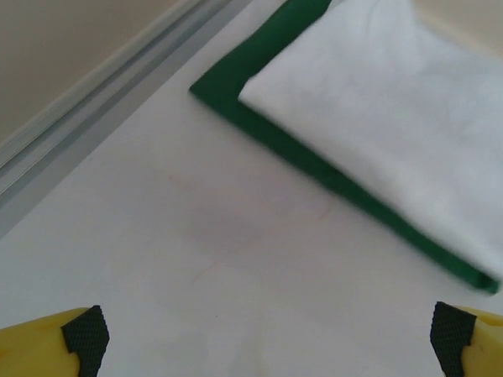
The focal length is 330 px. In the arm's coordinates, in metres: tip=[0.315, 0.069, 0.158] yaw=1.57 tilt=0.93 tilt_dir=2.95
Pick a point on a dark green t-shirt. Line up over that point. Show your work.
Dark green t-shirt: pixel (244, 65)
Going straight down, the gripper lands at: (215, 347)
Offset right in the image: about 0.011 m
Offset up in the image: about 0.227 m
Image right, in the arm's axes = (cos(yaw), sin(yaw)) = (cos(1.57), sin(1.57)) = (0.001, 1.000)
Image up, in the arm's axes = (-sin(yaw), cos(yaw)) = (-1.000, 0.001)
Move = offset right * image right + offset up * image up = 0.011 * (0.001, 1.000) + 0.227 * (-1.000, 0.001) = (-0.227, 0.011) m
Target = tip + move = (0.315, 0.069) + (-0.227, 0.011) = (0.088, 0.080) m
Distance to move = sqrt((-0.227)^2 + 0.011^2) = 0.227 m
Lined up before moving (within 0.02 m)? 0.227 >= 0.02, so no
